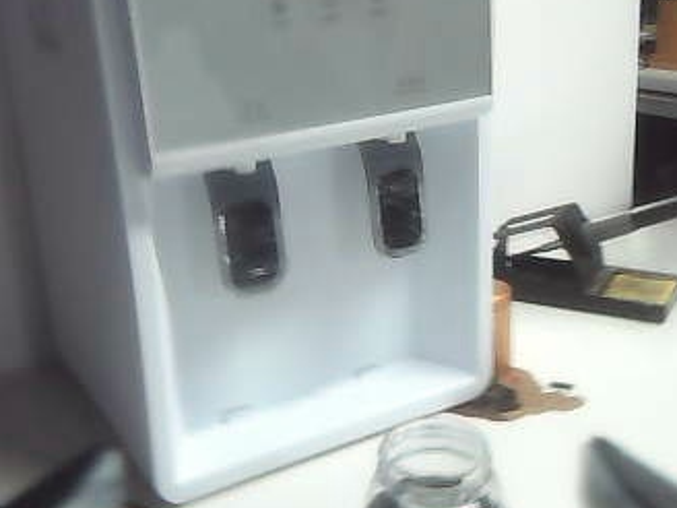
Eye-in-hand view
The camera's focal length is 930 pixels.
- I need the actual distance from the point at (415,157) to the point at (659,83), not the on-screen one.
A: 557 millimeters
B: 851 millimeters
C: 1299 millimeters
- C
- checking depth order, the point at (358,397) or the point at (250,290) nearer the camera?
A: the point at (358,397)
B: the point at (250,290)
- B
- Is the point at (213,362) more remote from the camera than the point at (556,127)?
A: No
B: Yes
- A
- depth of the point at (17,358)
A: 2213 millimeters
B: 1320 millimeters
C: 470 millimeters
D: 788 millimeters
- D
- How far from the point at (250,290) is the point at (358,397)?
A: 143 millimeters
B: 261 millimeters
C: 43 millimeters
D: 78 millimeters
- A
